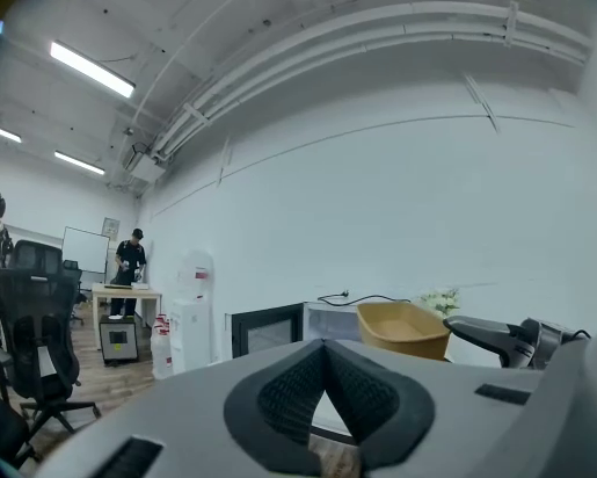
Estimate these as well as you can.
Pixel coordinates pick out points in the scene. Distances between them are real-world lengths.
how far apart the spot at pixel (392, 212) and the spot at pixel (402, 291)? 498 mm
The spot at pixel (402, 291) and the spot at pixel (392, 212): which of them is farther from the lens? the spot at pixel (392, 212)
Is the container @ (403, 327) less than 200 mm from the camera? no
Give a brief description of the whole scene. A gripper with dark, textured fingers is in the foreground of a bright room with white walls and exposed ceiling pipes. A tan basin and white flowers sit ahead of it near the wall. In the background on the left, someone in dark clothes and a cap stands at a wooden table, with black mesh office chairs nearby.
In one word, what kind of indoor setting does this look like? Office
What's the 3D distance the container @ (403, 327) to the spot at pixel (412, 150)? 1258 mm
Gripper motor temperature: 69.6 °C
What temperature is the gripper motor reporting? The gripper motor is reporting 69.6 °C.
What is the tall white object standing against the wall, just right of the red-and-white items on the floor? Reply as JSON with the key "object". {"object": "water dispenser"}
